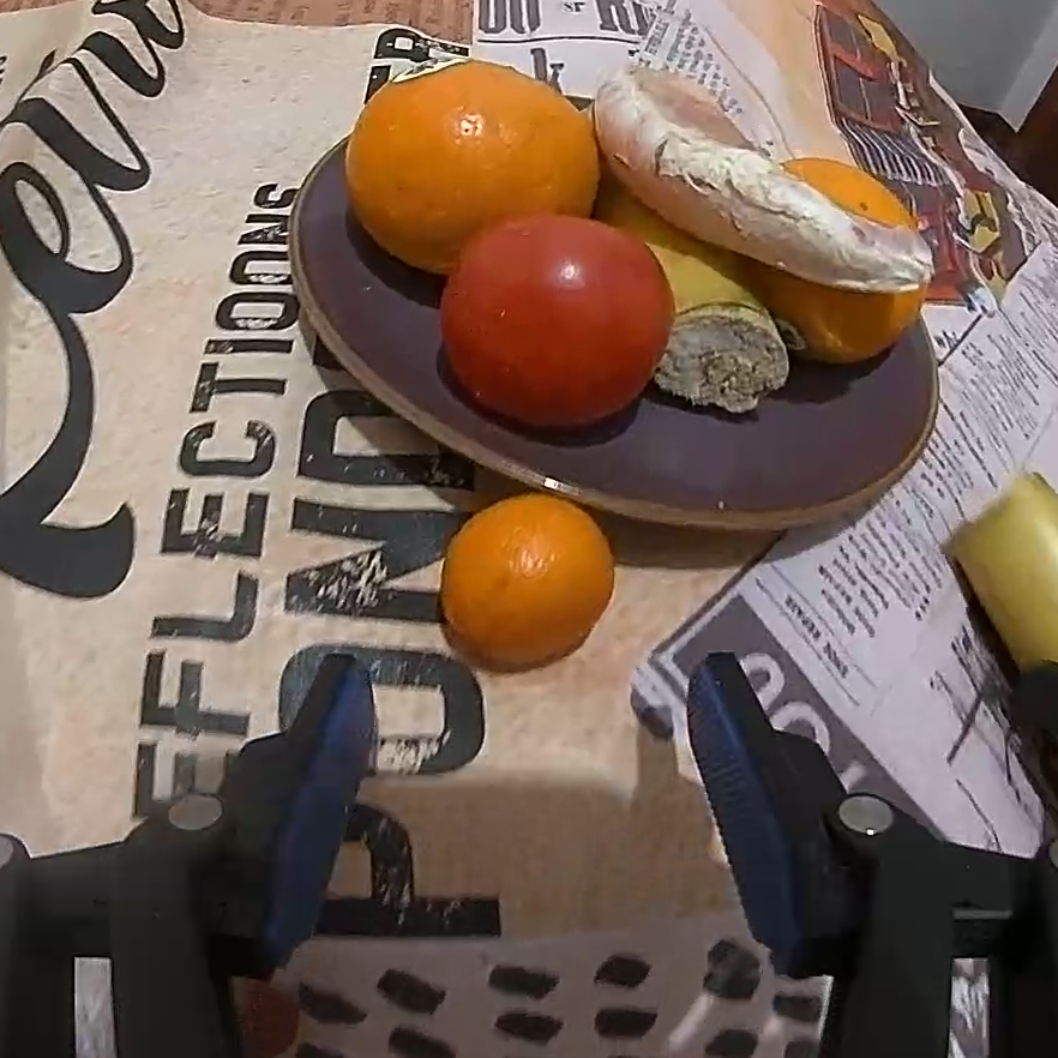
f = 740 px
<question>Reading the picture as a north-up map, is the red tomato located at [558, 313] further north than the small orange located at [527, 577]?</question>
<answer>Yes</answer>
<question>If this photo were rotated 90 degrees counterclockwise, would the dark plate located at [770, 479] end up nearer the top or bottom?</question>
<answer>Top</answer>
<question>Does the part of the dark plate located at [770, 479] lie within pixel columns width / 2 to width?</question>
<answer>Yes</answer>
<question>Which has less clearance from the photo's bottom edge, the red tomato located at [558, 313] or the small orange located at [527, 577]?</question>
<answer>The small orange</answer>
